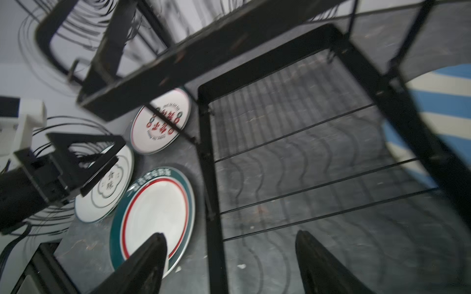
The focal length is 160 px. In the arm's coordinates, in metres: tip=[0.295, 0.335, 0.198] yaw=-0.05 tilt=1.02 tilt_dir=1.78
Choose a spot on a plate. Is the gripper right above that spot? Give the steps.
Plate: at (156, 206)
Where the gripper would land: (279, 243)
Error right in the image ≈ -0.248 m
Error up in the image ≈ 0.064 m
Image right, in the arm's axes = (cos(yaw), sin(yaw)) = (cos(-0.05), sin(-0.05)) = (0.999, -0.050)
Image up, in the arm's axes = (-sin(yaw), cos(yaw)) = (0.050, 0.999)
Move = error right × image right + error up × image up = -0.248 × (0.999, -0.050) + 0.064 × (0.050, 0.999) = (-0.245, 0.076) m
Goal = tip + move = (0.295, 0.335) + (-0.245, 0.076) = (0.050, 0.411) m
Distance to move = √((-0.245)² + 0.076²) = 0.257 m
Lined up (within 0.02 m)? 0.257 ≥ 0.02, so no
